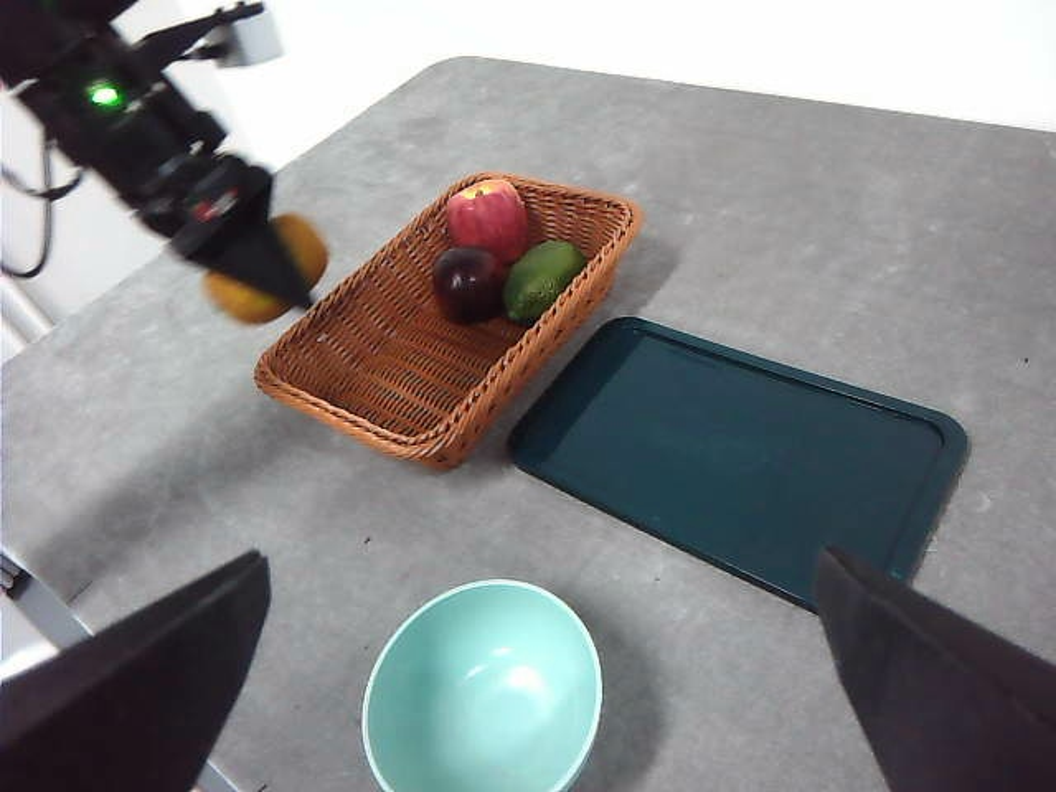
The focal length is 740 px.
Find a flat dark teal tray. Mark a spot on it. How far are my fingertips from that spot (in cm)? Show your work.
Where the fingertips would meet: pixel (547, 572), depth ≈ 12.3 cm
Flat dark teal tray: pixel (740, 459), depth ≈ 48.8 cm
Ahead = object depth − fingertip depth = 48.8 − 12.3 = 36.5 cm
Right of the fingertips ≈ 12.9 cm
Down from the fingertips ≈ 1.3 cm
Distance = √(ahead² + right² + down²) = √(36.5² + 12.9² + 1.3²) = 38.7 cm
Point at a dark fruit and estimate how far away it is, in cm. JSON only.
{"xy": [471, 282], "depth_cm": 58.0}
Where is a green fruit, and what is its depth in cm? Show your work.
Pixel: (542, 279)
Edge pixels: (506, 315), (568, 243)
Span in the image = √((568 − 506)² + (315 − 243)²) = 95 px
True span ≈ 7.5 cm
Distance from the camera = focal length × true span ÷ span in the image = 740 × 7.5 ÷ 95 = 58.4 cm
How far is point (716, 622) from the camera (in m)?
0.42
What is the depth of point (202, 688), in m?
0.10
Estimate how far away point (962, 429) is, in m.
0.47
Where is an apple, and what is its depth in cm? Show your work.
Pixel: (490, 220)
Edge pixels: (447, 222), (528, 222)
Span in the image = 528 − 447 = 81 px
True span ≈ 6.8 cm
Distance from the camera = focal length × true span ÷ span in the image = 740 × 6.8 ÷ 81 = 62.1 cm
